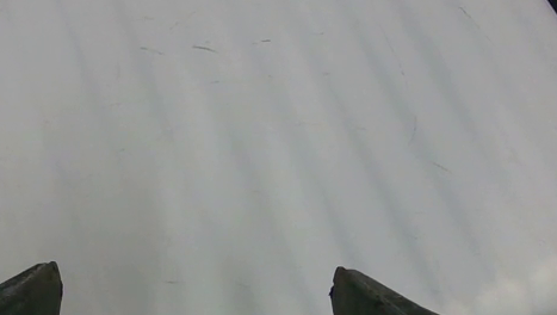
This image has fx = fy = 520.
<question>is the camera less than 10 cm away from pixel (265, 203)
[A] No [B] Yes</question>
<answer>A</answer>
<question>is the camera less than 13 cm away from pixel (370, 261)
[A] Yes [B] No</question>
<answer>B</answer>
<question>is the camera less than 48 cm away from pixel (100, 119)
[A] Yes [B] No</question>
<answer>A</answer>
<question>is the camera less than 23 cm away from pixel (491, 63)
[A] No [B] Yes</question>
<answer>A</answer>
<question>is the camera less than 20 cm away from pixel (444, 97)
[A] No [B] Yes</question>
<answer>A</answer>
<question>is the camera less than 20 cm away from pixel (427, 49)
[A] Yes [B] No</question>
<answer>B</answer>
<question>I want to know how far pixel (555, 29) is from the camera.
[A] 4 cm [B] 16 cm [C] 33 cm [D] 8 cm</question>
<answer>C</answer>
